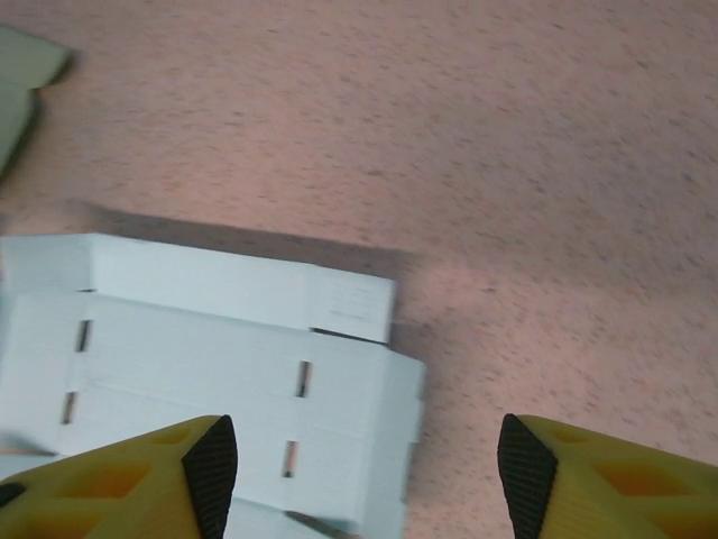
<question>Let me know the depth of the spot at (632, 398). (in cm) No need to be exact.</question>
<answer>It's about 23 cm away.</answer>
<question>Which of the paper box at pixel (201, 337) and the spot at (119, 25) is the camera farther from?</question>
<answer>The spot at (119, 25) is the farther one.</answer>
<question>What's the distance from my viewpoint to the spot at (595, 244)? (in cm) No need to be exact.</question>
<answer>It's roughly 25 cm from the lens.</answer>
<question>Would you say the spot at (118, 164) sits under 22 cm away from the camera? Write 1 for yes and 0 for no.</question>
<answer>0</answer>
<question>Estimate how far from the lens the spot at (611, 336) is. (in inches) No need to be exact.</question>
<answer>Roughly 10 in from the viewpoint.</answer>
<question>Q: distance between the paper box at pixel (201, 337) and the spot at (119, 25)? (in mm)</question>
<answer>roughly 261 mm</answer>
